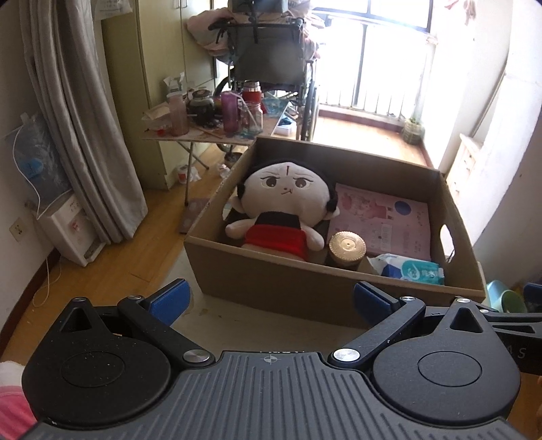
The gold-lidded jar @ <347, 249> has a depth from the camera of 35.7 cm.
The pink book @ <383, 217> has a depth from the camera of 43.3 cm.
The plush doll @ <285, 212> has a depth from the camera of 36.2 cm.
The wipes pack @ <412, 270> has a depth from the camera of 30.7 cm.
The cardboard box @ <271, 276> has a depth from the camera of 27.6 cm.
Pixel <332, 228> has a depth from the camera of 42.8 cm.
